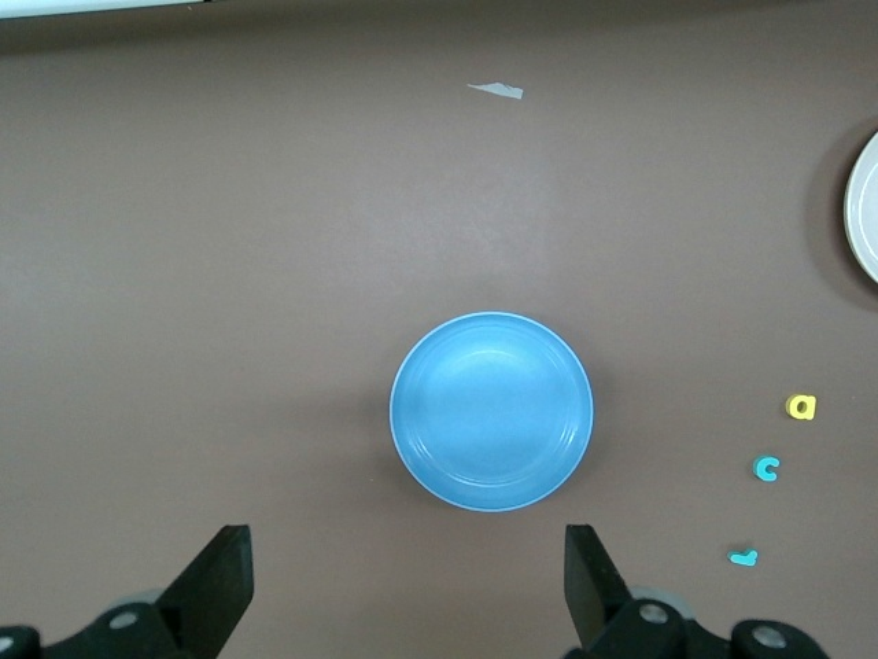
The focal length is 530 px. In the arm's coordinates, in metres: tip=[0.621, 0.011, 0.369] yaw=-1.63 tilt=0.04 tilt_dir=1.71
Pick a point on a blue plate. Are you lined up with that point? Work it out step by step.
Blue plate: at (491, 411)
Going straight down, the gripper lands at: (449, 361)
Error right in the picture ≈ 0.042 m
Error up in the picture ≈ -0.051 m
Picture right, in the arm's axes = (cos(yaw), sin(yaw)) = (cos(-1.63), sin(-1.63)) = (-0.059, -0.998)
Picture up, in the arm's axes = (-sin(yaw), cos(yaw)) = (0.998, -0.059)
Move = error right × picture right + error up × picture up = 0.042 × (-0.059, -0.998) + (-0.051) × (0.998, -0.059) = (-0.053, -0.039) m
New position = tip + move = (0.621, 0.011) + (-0.053, -0.039) = (0.568, -0.028) m
Distance to move = √((-0.053)² + (-0.039)²) = 0.066 m
Lined up (within 0.02 m)? 0.066 ≥ 0.02, so no
